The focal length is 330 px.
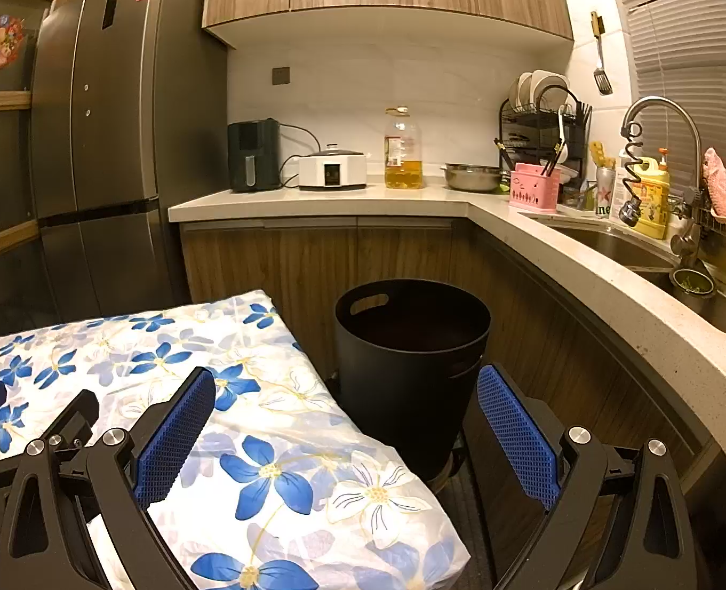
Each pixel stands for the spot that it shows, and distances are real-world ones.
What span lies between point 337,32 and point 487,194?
3.205 ft

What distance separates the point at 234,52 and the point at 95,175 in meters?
0.929

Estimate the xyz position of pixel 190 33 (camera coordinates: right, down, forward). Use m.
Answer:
(-0.644, -0.986, 0.793)

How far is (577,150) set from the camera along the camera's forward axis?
969 mm

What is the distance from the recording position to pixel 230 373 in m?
0.421

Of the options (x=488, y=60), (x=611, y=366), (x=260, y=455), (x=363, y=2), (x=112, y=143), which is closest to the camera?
(x=260, y=455)

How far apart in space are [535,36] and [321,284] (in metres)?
1.362

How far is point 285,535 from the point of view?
0.710 ft

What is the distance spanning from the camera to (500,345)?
0.731 metres

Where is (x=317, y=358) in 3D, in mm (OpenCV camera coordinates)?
(-166, 233, 1162)

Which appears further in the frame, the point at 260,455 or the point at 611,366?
the point at 611,366

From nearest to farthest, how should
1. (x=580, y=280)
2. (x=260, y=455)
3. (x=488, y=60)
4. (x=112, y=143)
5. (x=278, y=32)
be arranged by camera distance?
(x=260, y=455) → (x=580, y=280) → (x=112, y=143) → (x=278, y=32) → (x=488, y=60)

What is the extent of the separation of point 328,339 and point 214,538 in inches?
36.48

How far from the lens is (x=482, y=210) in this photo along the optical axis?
2.570ft

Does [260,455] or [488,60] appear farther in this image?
[488,60]

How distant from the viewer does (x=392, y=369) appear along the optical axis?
0.366 m

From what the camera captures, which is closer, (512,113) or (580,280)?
(580,280)

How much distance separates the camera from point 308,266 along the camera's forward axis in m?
1.020

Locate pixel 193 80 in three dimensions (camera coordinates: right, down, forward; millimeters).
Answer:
(-647, -826, 925)

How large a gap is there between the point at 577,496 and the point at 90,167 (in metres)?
1.265

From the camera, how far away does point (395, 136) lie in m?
1.153

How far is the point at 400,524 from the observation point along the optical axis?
234mm

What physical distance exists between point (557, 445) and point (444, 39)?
1652 millimetres
